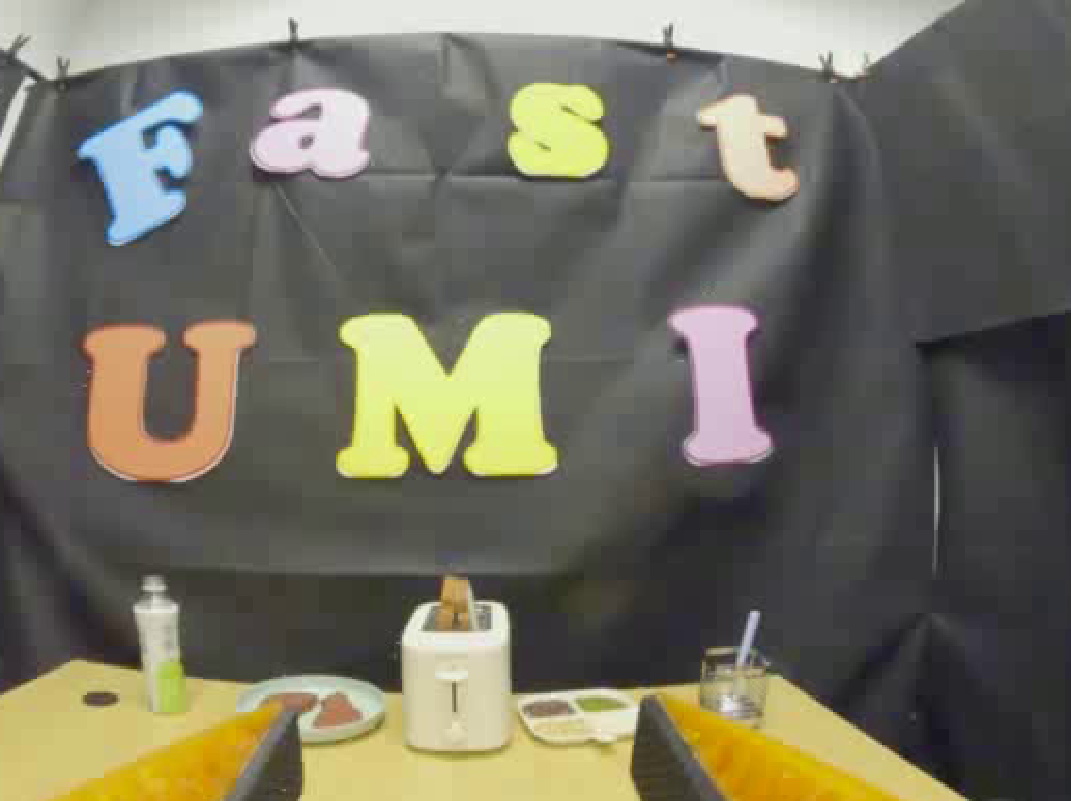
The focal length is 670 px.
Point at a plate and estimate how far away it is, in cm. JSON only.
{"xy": [320, 686], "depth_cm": 87.4}
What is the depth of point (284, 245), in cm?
107.4
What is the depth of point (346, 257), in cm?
107.3
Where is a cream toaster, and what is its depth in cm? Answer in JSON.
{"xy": [448, 661], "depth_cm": 69.7}
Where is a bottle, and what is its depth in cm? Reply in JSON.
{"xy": [154, 613], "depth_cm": 76.7}
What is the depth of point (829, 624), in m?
0.970
